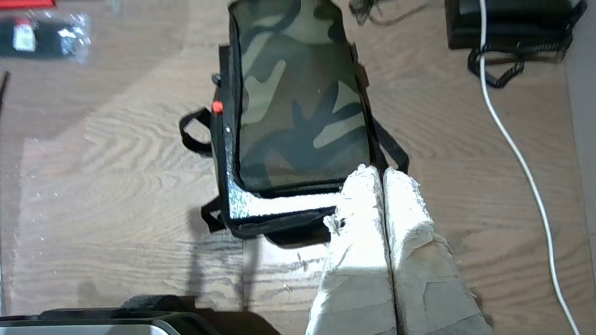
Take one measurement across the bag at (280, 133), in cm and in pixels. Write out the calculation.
Real size: about 31.8 cm
Edges: (230, 24), (320, 219)
Size in pixels = sqrt((320 - 230)^2 + (219 - 24)^2) = 215 px
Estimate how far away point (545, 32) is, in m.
0.629
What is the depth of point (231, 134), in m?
0.507
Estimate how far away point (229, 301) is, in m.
0.626
